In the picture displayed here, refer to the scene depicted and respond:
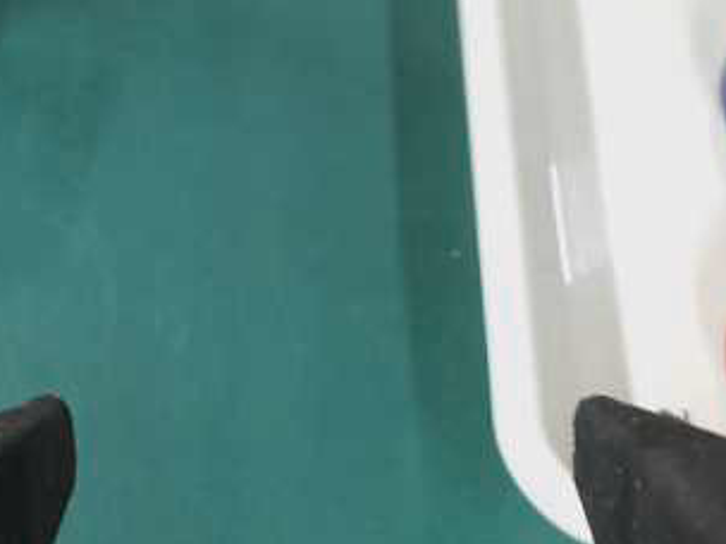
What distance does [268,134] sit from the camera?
402mm

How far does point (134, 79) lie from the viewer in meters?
0.41

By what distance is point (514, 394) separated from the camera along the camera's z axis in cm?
32.4

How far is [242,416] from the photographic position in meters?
0.36

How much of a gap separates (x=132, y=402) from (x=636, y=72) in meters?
0.17

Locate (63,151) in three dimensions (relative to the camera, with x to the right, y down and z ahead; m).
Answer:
(-0.075, -0.030, 0.394)

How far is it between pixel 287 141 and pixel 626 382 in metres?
0.11

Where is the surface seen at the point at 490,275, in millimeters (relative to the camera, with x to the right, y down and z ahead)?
(28, 1, 337)

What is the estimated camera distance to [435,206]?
0.39m

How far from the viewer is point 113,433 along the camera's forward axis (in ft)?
1.15

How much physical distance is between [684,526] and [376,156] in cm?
28.8

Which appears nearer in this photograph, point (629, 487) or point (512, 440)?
point (629, 487)

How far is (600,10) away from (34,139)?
158mm

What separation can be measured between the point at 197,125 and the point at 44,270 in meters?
0.06

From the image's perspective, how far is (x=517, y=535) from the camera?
13.61 inches

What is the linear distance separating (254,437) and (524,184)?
0.08m

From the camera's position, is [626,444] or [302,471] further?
[302,471]

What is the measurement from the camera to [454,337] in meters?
0.37

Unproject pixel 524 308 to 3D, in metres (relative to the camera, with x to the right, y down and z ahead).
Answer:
(0.034, 0.008, 0.331)

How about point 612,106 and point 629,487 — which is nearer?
point 629,487

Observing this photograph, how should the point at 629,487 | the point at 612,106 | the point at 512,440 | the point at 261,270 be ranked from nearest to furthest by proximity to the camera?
the point at 629,487, the point at 512,440, the point at 261,270, the point at 612,106

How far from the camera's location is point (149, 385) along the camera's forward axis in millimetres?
359

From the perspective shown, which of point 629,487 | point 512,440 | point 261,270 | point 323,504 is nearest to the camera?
point 629,487
